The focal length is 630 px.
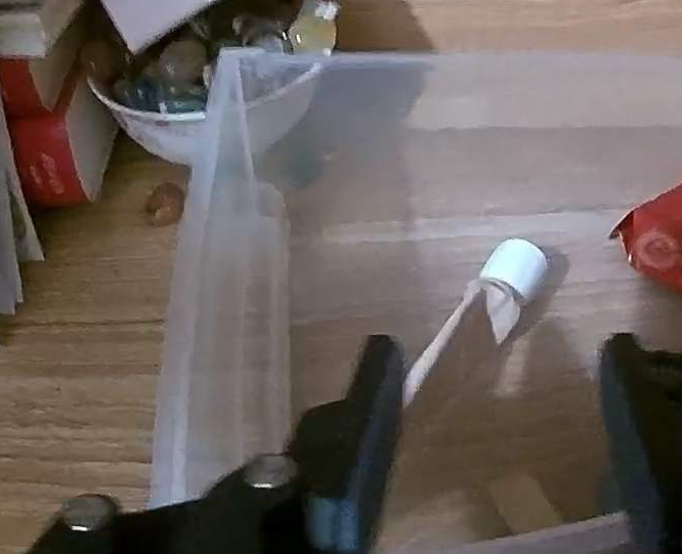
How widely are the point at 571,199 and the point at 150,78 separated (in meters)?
0.177

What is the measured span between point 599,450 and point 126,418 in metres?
0.156

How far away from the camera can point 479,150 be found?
22.8 centimetres

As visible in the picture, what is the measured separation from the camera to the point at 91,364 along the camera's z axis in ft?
0.711

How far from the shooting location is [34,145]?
0.727ft

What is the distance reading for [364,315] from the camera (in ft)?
0.743

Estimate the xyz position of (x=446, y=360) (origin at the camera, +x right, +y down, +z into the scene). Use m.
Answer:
(0.029, 0.024, 0.175)

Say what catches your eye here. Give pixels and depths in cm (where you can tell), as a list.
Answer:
- white cap [514,269]: 20.4 cm
- clear plastic bin [318,76]

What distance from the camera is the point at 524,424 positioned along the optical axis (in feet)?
0.641

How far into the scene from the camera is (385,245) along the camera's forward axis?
9.72 inches

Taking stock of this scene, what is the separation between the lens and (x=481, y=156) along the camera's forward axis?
0.230m

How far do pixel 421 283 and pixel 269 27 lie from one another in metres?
0.118

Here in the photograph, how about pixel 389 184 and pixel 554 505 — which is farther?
pixel 389 184

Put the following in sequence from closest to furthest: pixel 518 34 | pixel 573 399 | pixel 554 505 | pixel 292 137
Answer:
pixel 554 505 → pixel 573 399 → pixel 292 137 → pixel 518 34

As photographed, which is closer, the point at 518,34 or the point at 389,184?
the point at 389,184

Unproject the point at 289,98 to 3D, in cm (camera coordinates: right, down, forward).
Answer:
(-1.9, -5.9, 20.8)

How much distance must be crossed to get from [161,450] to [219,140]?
3.49 inches

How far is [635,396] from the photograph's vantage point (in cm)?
9.1
